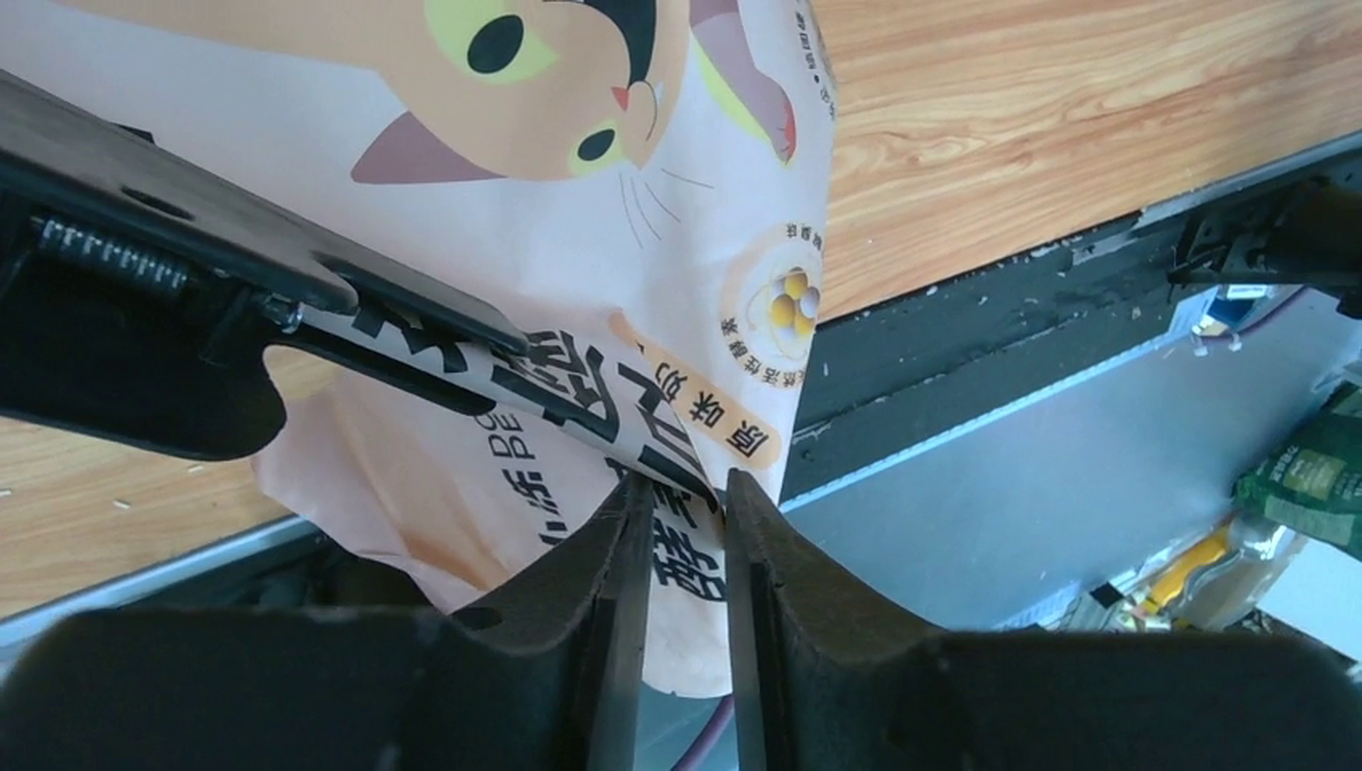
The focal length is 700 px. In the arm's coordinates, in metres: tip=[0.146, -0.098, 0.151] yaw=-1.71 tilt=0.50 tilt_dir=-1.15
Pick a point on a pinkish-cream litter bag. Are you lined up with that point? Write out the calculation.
Pinkish-cream litter bag: pixel (664, 113)
Where the gripper would land: (687, 473)
Offset right in the image ≈ 0.012 m (measured in the arm's xy plane; from this camera angle, the point appears left of the landing spot)
Offset up in the image ≈ 0.063 m
Image right, in the arm's axes = (cos(yaw), sin(yaw)) = (cos(-1.71), sin(-1.71)) = (-0.139, -0.990)
Image up, in the arm's axes = (-sin(yaw), cos(yaw)) = (0.990, -0.139)
Move = offset right × image right + offset up × image up = 0.012 × (-0.139, -0.990) + 0.063 × (0.990, -0.139) = (0.061, -0.021) m
New position = tip + move = (0.146, -0.098) + (0.061, -0.021) = (0.207, -0.119) m
Length of the move = √(0.061² + (-0.021)²) = 0.065 m
Lined up (within 0.02 m)? 0.065 ≥ 0.02, so no
